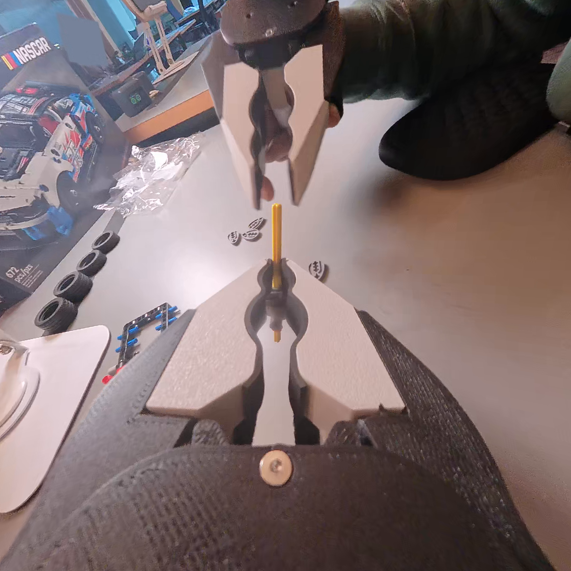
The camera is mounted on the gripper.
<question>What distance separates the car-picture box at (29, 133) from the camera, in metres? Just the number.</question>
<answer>0.429</answer>
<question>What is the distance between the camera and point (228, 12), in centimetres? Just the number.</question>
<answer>18.5</answer>
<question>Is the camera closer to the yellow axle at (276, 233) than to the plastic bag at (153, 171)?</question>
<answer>Yes.</answer>
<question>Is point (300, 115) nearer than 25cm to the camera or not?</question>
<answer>Yes.</answer>
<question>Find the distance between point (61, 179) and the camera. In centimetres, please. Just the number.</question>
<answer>47.1</answer>
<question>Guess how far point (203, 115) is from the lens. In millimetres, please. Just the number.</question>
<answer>611</answer>
